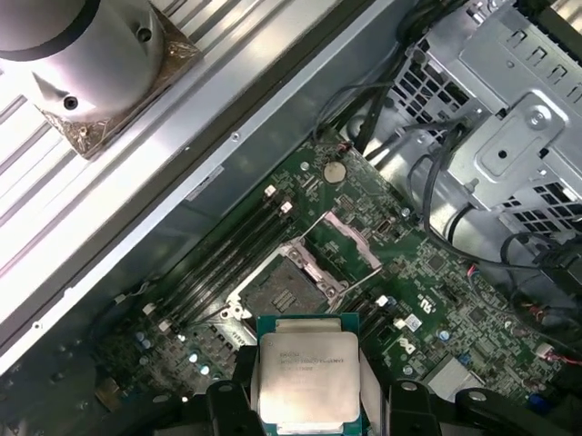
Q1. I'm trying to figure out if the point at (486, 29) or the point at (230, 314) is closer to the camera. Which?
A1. The point at (486, 29)

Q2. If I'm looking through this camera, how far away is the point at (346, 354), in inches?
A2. 6.1 in

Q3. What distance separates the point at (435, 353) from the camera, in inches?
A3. 12.5 in

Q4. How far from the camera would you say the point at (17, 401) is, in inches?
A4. 8.1 in

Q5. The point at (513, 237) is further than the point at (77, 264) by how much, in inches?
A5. 5.2 in

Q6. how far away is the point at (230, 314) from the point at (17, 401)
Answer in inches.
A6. 6.2 in

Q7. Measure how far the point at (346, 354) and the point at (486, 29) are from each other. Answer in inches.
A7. 9.7 in

